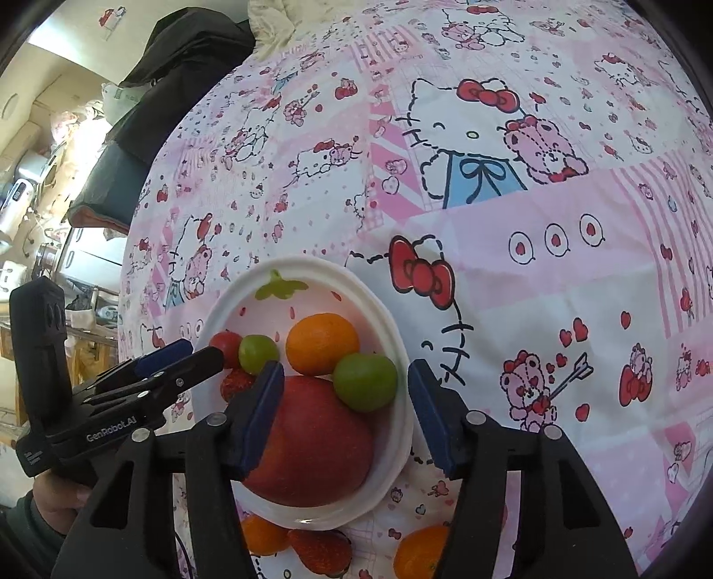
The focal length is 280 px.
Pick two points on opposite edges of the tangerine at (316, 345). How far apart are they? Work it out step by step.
Actual span ≈ 4.3 cm
Edge pixels: (290, 366), (348, 321)
Span in pixels = sqrt((348 - 290)^2 + (366 - 321)^2) = 73 px
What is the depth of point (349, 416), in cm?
13.2
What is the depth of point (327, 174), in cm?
21.3
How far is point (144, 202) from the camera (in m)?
0.352
